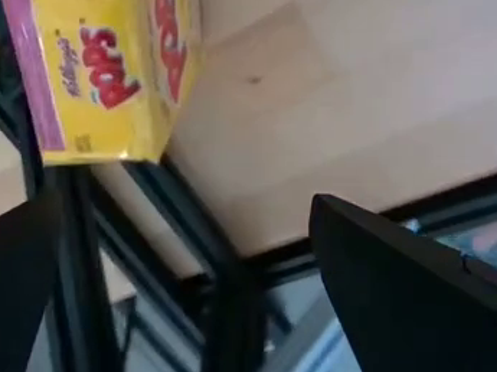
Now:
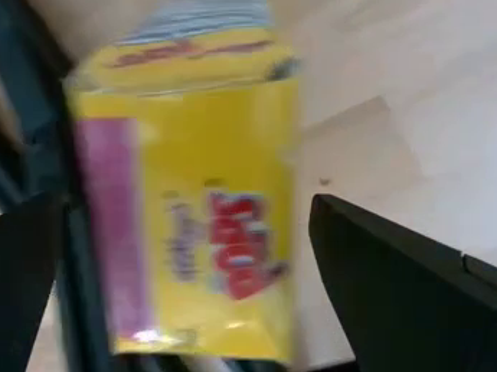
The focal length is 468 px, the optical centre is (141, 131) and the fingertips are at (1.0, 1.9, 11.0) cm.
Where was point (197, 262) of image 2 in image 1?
[79, 82]
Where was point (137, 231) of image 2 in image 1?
[40, 62]
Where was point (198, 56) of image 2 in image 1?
out of view
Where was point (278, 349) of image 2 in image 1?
[143, 150]
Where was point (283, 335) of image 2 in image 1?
[145, 139]
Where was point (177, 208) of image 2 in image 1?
[62, 42]
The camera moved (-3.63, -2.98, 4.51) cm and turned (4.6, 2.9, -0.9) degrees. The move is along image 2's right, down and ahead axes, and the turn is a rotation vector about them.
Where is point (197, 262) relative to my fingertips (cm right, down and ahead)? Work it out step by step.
In image 1: (79, 82)
Lens distortion: small
With the camera's turn undone = (79, 82) rotated by (-4.6, -2.9, 0.9) degrees = (56, 118)
Parallax in y = 118 - 262 = -144 px
Pixels from centre = 118 - 131 = -13 px
Depth = (focal length * move down - pixels from centre * move ahead) / parallax = (468 * (-2.98) - (-13) * 4.51) / (-144) = (-1394.64 - (-58.63)) / (-144) = -1336.01 / (-144) = 9.3 cm
Right of the camera = (x - centre x) * depth / focal length = (197 - 141) * 9.3 / 468 = 1.1 cm
Down from the camera = (y - centre y) * depth / focal length = (262 - 131) * 9.3 / 468 = 2.6 cm
Offset = (right, down, depth) - fingertips = (1.1, 2.6, 9.3) - (1.0, 1.9, 11.0) = (0.1, 0.7, -1.7) cm
Would closing now pinch that exact spot? yes
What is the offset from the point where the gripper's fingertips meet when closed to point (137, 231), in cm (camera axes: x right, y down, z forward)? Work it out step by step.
In image 1: (40, 62)
Lens distortion: small
With the camera's turn undone = (40, 62) rotated by (-4.6, -2.9, 0.9) degrees = (17, 98)
Parallax in y = 98 - 231 = -133 px
Pixels from centre = 98 - 131 = -33 px
Depth = (focal length * move down - pixels from centre * move ahead) / parallax = (468 * (-2.98) - (-33) * 4.51) / (-133) = (-1394.64 - (-148.83)) / (-133) = -1245.81 / (-133) = 9.4 cm
Right of the camera = (x - centre x) * depth / focal length = (137 - 141) * 9.4 / 468 = -0.1 cm
Down from the camera = (y - centre y) * depth / focal length = (231 - 131) * 9.4 / 468 = 2.0 cm
Offset = (right, down, depth) - fingertips = (-0.1, 2.0, 9.4) - (1.0, 1.9, 11.0) = (-1.1, 0.1, -1.6) cm
Would closing now pinch that exact spot? yes
